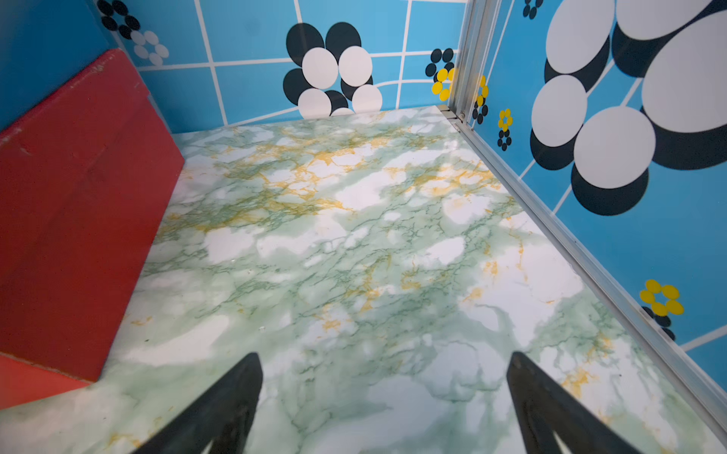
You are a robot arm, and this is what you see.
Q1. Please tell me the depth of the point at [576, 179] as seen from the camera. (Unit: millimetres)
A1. Its depth is about 297 mm.

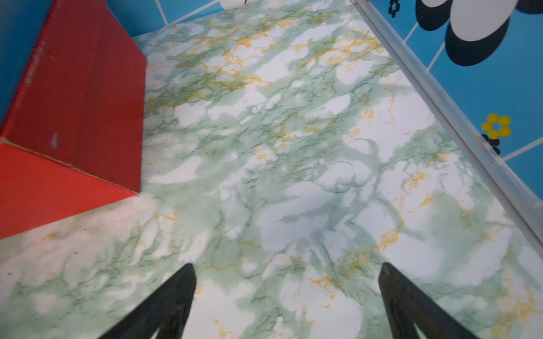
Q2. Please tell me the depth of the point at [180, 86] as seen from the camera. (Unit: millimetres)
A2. Its depth is about 298 mm.

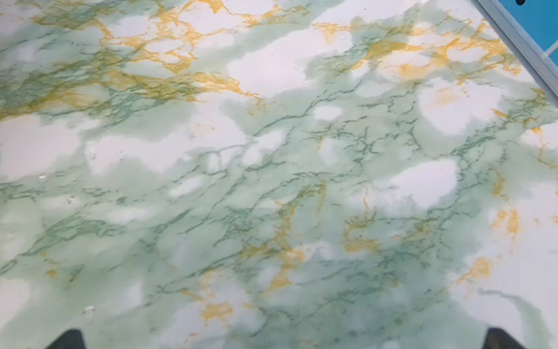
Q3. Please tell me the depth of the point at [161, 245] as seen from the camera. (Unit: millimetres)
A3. Its depth is about 191 mm.

